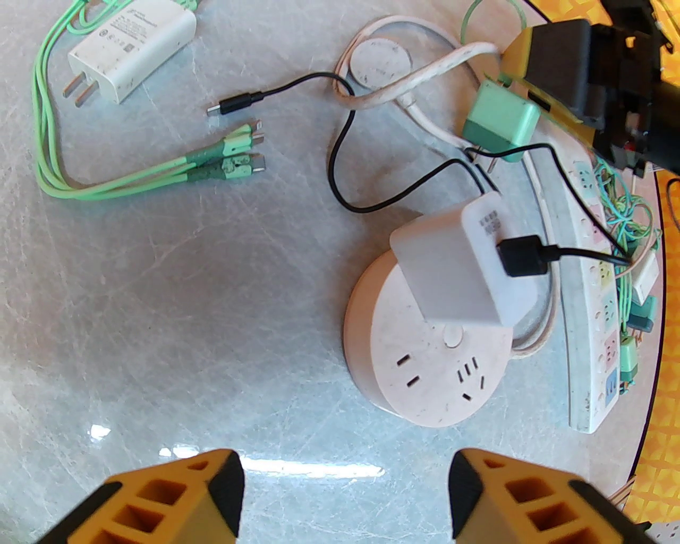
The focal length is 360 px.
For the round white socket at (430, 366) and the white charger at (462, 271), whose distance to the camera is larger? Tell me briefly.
The round white socket, I'd say.
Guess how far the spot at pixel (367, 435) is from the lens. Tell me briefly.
Looks like 186 mm.
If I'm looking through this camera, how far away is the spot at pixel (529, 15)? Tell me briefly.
Estimated at 307 mm.
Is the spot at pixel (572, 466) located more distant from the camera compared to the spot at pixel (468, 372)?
yep
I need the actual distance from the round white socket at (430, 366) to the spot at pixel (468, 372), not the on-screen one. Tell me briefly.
Close to 28 mm.
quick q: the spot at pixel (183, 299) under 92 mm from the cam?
nope
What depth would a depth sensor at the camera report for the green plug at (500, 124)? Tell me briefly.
Maybe 189 mm.
